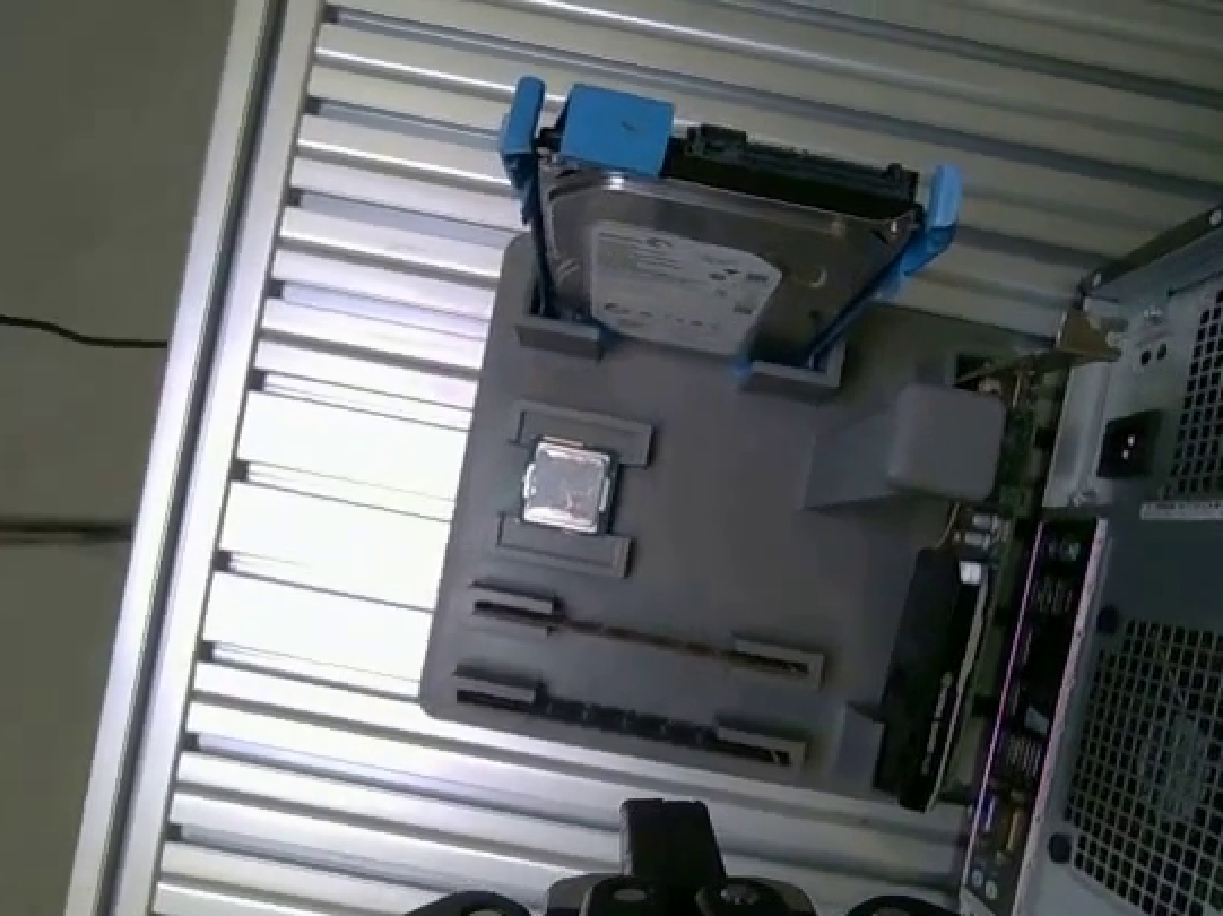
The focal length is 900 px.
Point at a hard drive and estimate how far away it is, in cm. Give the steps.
Position in the image: (704, 238)
Edge pixels: (518, 190), (906, 280)
Span in pixels = √((906 − 518)² + (280 − 190)²) = 398 px
Real span ≈ 11.2 cm
Distance = focal length × real span / span in pixels = 900 × 11.2 / 398 = 25.3 cm
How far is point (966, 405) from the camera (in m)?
0.238
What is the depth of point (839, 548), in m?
0.374
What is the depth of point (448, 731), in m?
0.381
